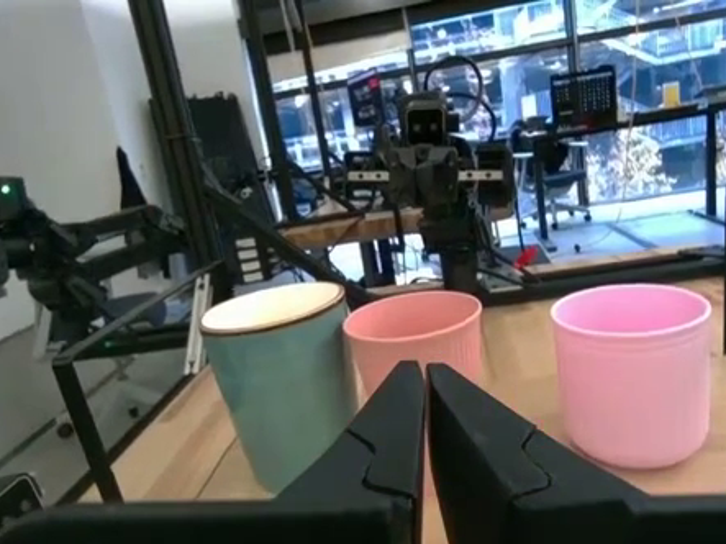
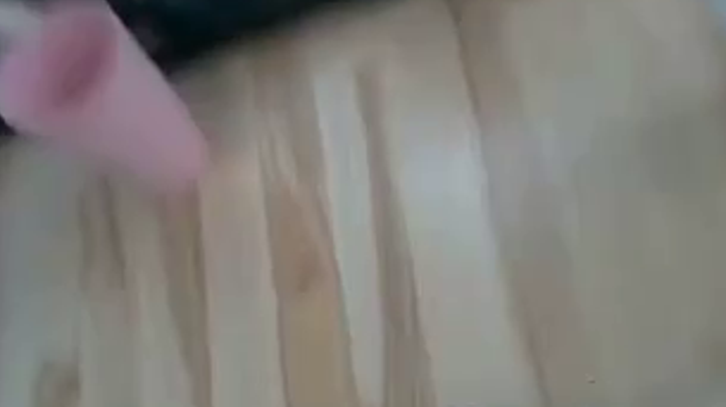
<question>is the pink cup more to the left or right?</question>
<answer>left</answer>
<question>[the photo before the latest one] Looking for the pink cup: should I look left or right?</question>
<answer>right</answer>
